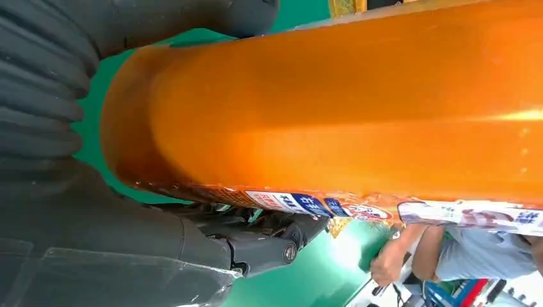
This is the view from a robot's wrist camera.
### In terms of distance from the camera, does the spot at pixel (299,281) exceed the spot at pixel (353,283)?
no

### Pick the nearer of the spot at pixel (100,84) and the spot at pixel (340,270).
The closer one is the spot at pixel (100,84).

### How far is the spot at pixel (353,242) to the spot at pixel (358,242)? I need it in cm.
The distance is about 2.0 cm.

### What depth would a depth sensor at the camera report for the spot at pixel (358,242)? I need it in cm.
55.7 cm.

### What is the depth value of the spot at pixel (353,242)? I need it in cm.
54.3 cm.

